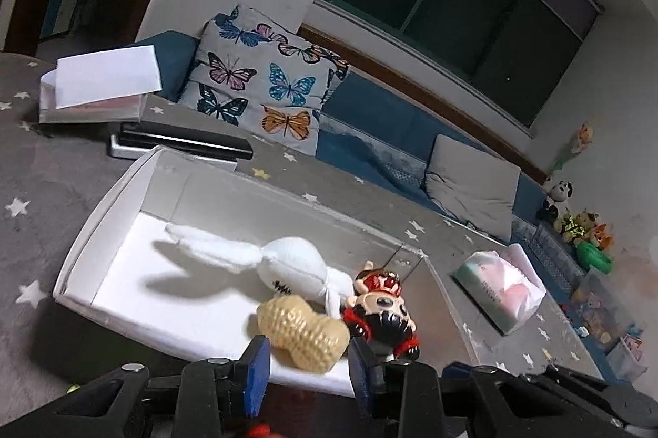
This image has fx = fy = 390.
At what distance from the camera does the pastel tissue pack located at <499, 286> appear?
19.4 in, roughly.
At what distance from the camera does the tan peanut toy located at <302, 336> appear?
10.5 in, roughly.
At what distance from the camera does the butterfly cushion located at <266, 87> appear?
59.8 in, roughly.
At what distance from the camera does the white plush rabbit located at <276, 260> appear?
11.8 in, roughly.
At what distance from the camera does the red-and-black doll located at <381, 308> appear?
12.1 in, roughly.
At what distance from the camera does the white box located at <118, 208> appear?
9.4 in, roughly.
